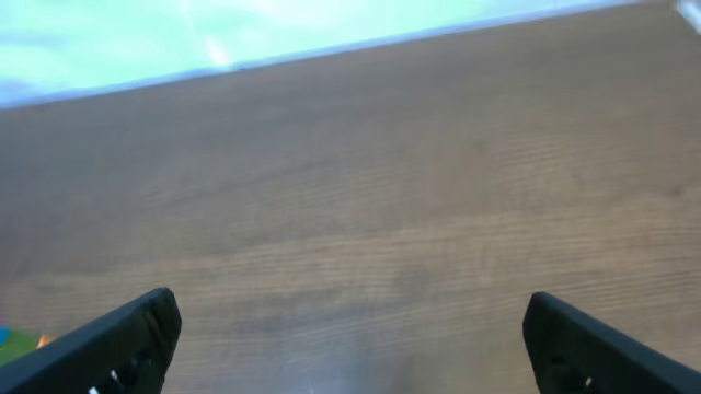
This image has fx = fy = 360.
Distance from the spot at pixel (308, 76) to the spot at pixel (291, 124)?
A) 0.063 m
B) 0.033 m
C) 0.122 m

C)

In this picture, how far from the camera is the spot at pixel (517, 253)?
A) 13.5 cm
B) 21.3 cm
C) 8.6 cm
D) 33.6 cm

D)

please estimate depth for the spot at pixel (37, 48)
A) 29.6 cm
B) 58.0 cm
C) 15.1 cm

B)

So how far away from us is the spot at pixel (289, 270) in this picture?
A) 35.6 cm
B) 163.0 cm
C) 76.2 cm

A)

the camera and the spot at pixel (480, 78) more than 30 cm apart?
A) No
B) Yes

B)

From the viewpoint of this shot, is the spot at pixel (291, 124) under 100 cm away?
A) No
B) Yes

B)

